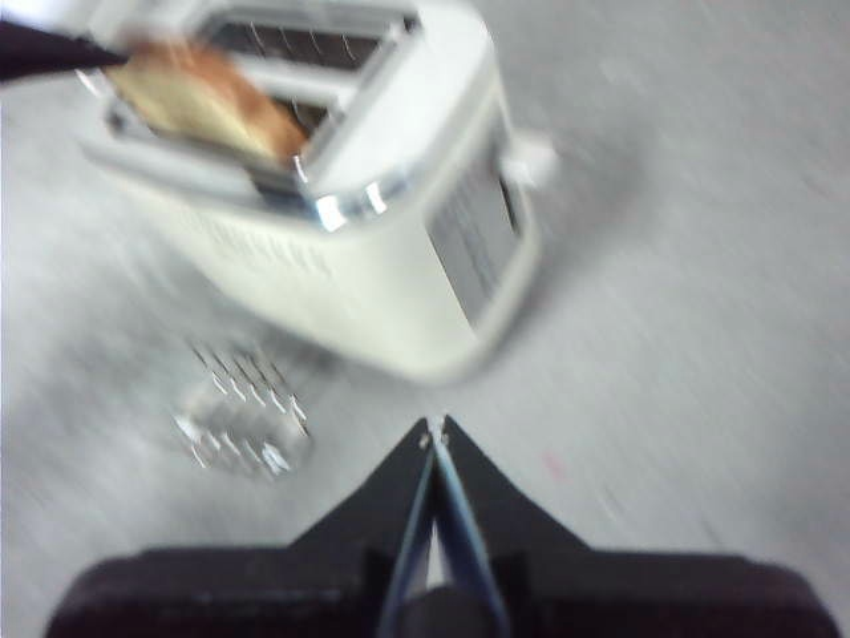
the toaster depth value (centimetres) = 28
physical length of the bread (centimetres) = 9
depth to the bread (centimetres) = 28
